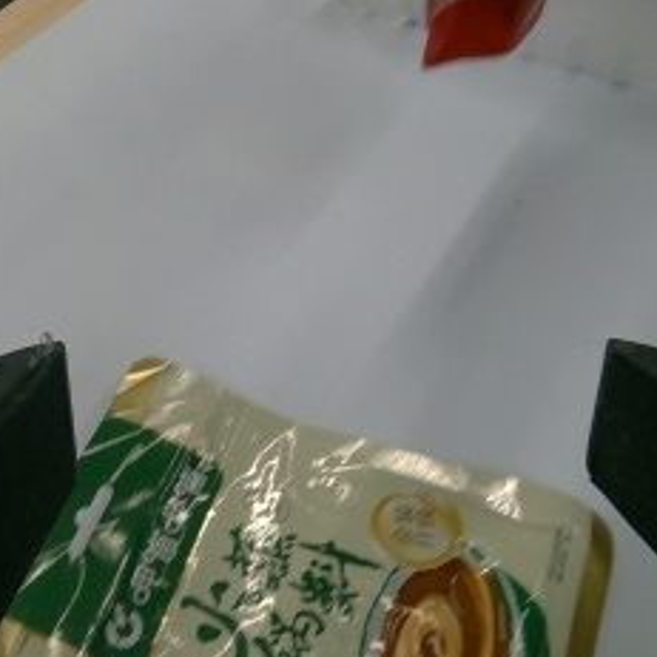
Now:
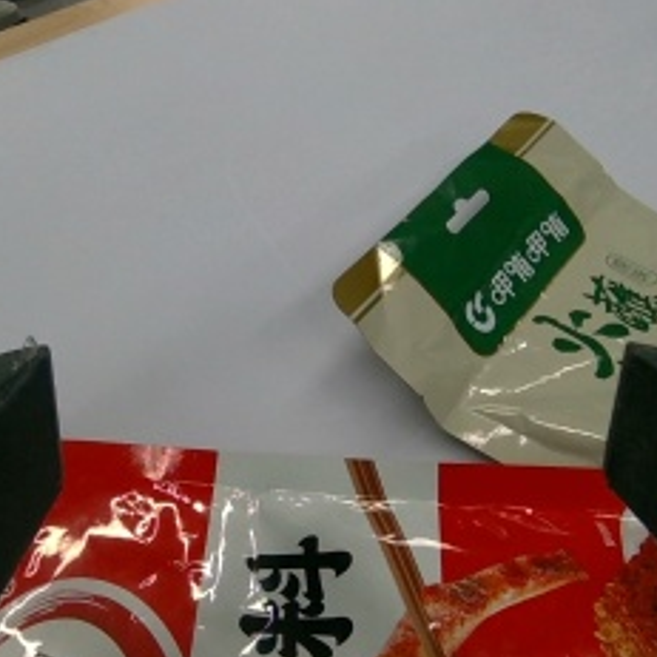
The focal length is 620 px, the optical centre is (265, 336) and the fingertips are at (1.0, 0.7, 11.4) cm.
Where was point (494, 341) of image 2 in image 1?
[143, 651]
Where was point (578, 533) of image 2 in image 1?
out of view
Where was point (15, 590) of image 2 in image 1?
out of view
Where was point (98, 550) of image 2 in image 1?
out of view
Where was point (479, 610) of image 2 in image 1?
out of view
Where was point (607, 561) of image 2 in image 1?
out of view
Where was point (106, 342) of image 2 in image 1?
out of view
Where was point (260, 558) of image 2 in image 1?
out of view
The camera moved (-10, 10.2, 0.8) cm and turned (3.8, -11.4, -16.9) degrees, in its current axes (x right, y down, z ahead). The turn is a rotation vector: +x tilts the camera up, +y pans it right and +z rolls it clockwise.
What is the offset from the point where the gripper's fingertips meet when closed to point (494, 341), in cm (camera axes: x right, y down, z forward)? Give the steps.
Match in image 1: (143, 651)
Lens distortion: small
Without the rotation = (143, 651) rotated by (-3.8, 11.4, 16.9) degrees = (172, 661)
Parallax in x = 172 - 494 = -322 px
Pixels from centre = 172 - 265 = -93 px
Depth = (focal length · move right - pixels from centre · move ahead) / parallax = (620 · (-10) - (-93) · 0.8) / (-322) = (-6200 - (-74.4)) / (-322) = -6125.6 / (-322) = 19.0 cm
Right of the camera = (x - centre x) · depth / focal length = (494 - 265) · 19.0 / 620 = 7.0 cm
Down from the camera = (y - centre y) · depth / focal length = (341 - 336) · 19.0 / 620 = 0.2 cm
From the fingertips = (right, down, depth) - fingertips = (7.0, 0.2, 19.0) - (1.0, 0.7, 11.4) = (6.0, -0.5, 7.6) cm
Between the fingers? no
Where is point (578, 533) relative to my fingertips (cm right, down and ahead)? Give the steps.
Match in image 1: out of view, so can't triangulate
Depth by eye ≈ 13.8 cm
Right of the camera = (x - centre x) · depth / focal length = (578 - 265) · 13.8 / 620 = 7.0 cm
Down from the camera = (y - centre y) · depth / focal length = (533 - 336) · 13.8 / 620 = 4.4 cm
From the fingertips = (right, down, depth) - fingertips = (7.0, 4.4, 13.8) - (1.0, 0.7, 11.4) = (6.0, 3.7, 2.4) cm
Between the fingers? no
